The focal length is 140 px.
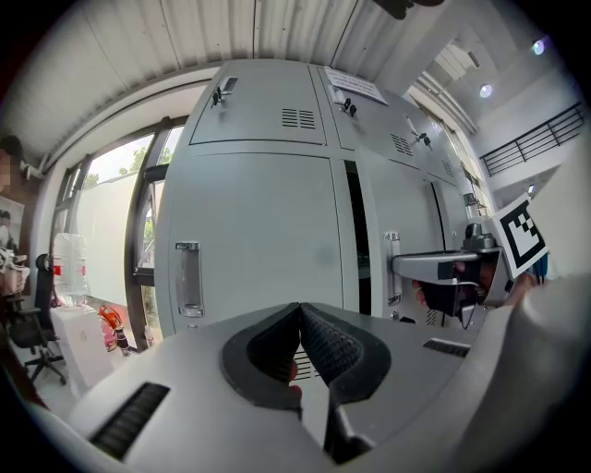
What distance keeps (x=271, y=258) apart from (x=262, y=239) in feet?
0.092

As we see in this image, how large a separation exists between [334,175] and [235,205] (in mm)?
169

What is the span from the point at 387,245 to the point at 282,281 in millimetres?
156

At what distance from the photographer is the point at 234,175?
0.639 feet

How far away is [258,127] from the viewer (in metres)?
0.216

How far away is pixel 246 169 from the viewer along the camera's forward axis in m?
0.200

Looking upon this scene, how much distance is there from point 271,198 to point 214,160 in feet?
0.388

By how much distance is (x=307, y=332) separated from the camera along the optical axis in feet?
0.285

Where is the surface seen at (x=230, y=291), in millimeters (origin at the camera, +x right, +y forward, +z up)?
(-89, 171, -75)

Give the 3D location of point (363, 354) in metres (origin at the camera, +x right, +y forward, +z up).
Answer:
(0.027, 0.042, -0.047)

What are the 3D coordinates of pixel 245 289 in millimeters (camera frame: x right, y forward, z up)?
(-69, 175, -72)

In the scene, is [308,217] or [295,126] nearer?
[308,217]

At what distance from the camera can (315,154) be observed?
0.226 meters

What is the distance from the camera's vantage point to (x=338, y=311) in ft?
0.282

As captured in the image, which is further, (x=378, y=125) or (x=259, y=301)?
(x=378, y=125)

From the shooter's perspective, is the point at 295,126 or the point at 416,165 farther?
the point at 416,165

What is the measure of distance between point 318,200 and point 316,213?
22mm

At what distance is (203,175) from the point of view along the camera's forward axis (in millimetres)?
186

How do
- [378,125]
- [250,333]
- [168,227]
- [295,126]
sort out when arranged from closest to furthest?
[250,333] → [168,227] → [295,126] → [378,125]

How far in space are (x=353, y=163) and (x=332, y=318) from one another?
10.37 inches

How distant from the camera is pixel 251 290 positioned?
17.6cm

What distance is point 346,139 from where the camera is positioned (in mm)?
247

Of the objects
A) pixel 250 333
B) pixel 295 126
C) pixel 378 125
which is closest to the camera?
pixel 250 333
